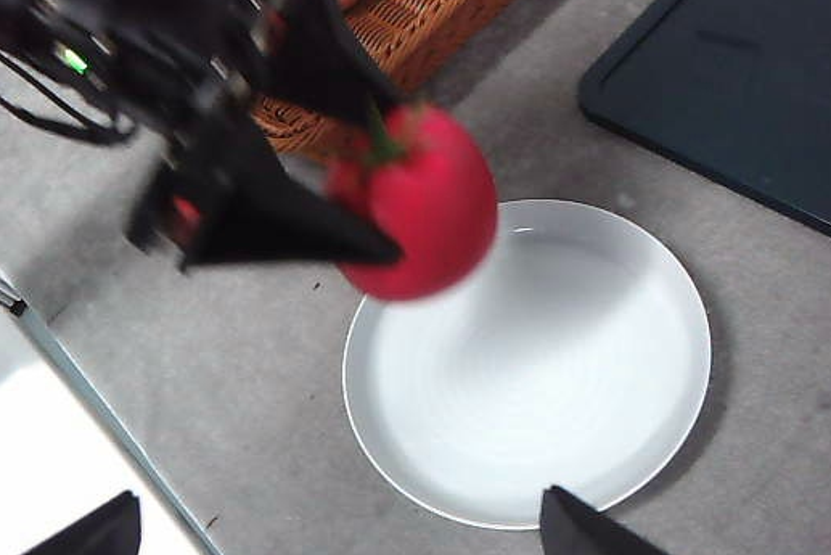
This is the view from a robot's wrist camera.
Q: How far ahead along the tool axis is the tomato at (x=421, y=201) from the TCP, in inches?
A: 6.6 inches
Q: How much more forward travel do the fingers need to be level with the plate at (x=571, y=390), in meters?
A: 0.230 meters
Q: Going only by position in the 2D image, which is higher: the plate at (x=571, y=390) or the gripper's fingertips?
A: the plate at (x=571, y=390)
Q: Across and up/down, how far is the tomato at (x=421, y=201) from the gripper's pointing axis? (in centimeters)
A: right by 3.0 centimeters and up by 2.1 centimeters
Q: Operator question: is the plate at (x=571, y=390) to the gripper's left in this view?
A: nope
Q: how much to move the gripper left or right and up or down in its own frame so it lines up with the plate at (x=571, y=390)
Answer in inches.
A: right by 4.6 inches and down by 3.4 inches
